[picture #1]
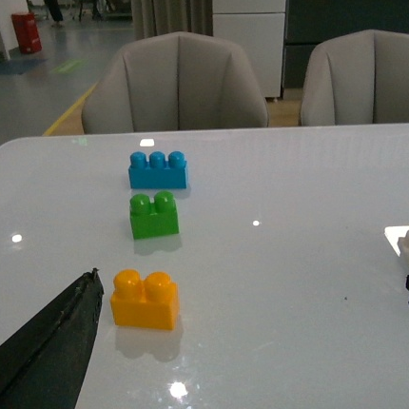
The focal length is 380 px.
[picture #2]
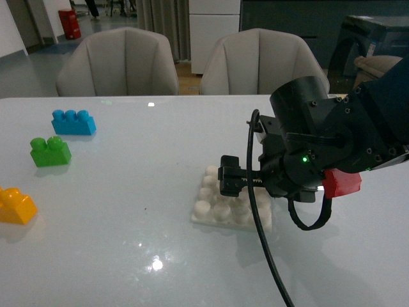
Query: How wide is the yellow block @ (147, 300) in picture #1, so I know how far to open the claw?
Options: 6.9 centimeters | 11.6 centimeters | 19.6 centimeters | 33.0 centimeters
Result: 6.9 centimeters
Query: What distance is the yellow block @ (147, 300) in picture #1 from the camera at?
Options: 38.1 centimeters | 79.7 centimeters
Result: 38.1 centimeters
